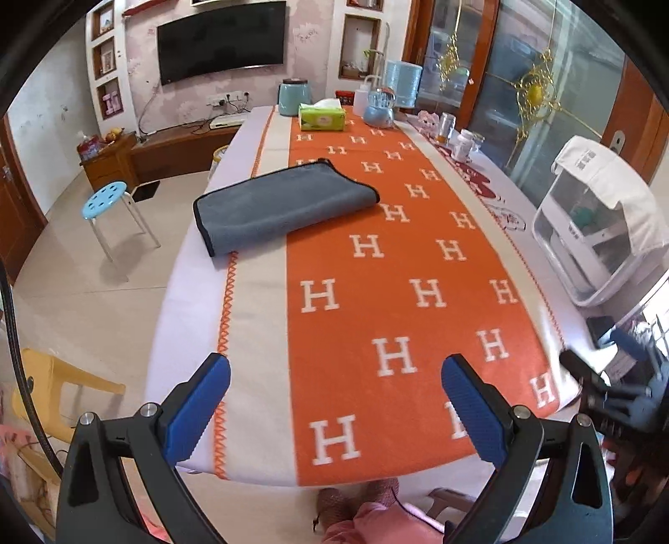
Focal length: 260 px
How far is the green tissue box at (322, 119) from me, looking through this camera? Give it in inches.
~25.7 in
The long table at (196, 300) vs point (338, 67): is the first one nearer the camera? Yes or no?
Yes
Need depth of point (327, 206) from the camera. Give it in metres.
~0.408 m
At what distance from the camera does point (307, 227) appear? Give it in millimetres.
~403 mm
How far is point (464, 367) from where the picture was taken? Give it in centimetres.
~9.5 cm
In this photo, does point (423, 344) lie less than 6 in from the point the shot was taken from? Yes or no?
No
